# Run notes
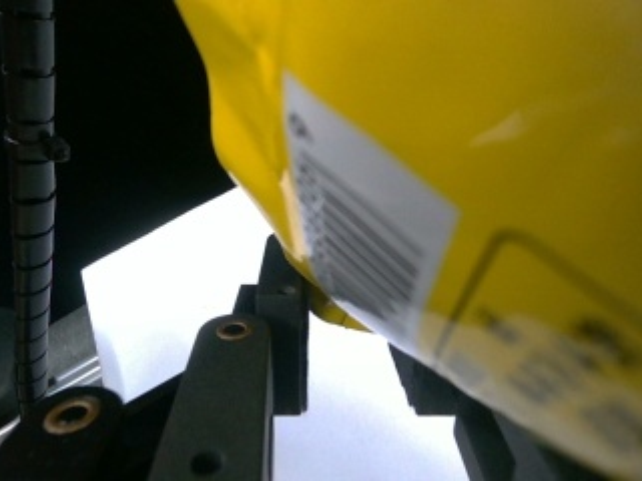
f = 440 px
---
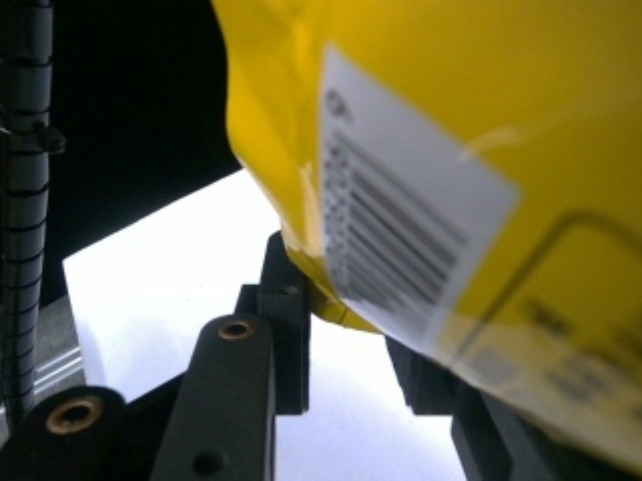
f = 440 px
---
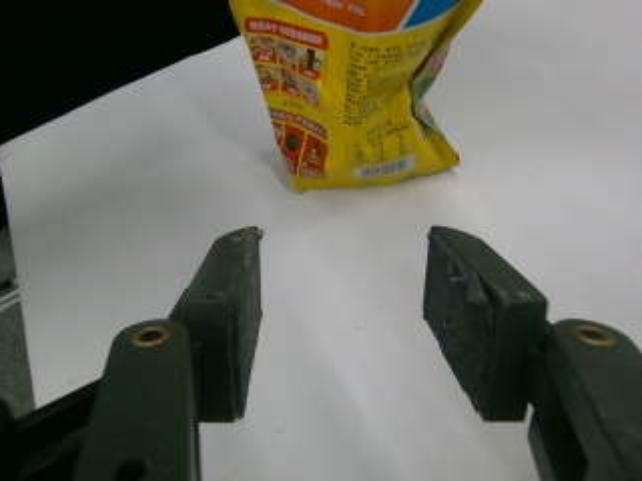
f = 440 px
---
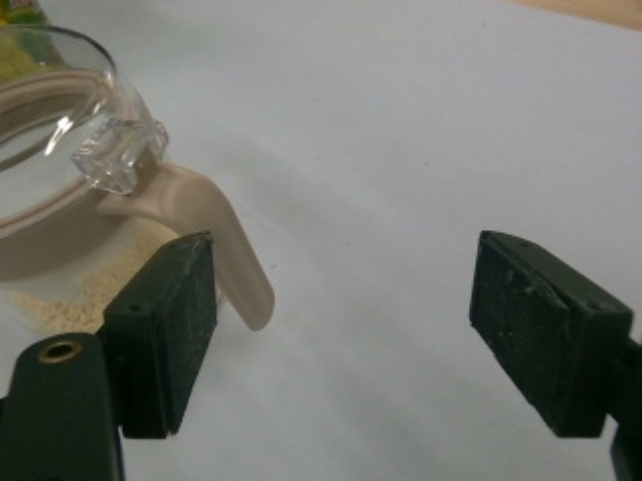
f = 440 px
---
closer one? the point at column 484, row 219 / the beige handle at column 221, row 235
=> beige handle at column 221, row 235
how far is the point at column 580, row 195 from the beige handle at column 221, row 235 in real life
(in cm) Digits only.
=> 17.5
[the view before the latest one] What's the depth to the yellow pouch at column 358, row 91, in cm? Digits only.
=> 19.7
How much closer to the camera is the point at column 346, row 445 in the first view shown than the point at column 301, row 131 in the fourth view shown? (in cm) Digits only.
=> 5.5
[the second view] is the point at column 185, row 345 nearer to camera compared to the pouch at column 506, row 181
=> no
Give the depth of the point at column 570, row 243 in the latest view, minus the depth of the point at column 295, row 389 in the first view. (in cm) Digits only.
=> 11.1
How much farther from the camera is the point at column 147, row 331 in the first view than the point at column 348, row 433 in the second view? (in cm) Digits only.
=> 8.3
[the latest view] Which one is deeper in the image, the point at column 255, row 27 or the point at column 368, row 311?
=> point at column 255, row 27
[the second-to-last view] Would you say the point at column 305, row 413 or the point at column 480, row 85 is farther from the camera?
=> point at column 480, row 85
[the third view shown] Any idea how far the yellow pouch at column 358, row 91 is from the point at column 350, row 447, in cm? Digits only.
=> 15.3
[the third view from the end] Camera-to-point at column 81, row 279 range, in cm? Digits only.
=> 33.0
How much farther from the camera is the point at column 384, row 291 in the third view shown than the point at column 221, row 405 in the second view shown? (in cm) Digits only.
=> 15.7
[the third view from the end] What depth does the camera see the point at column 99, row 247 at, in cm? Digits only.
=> 35.5
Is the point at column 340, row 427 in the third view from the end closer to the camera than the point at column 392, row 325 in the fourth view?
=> no
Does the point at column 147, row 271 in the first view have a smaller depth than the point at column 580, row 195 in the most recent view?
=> no
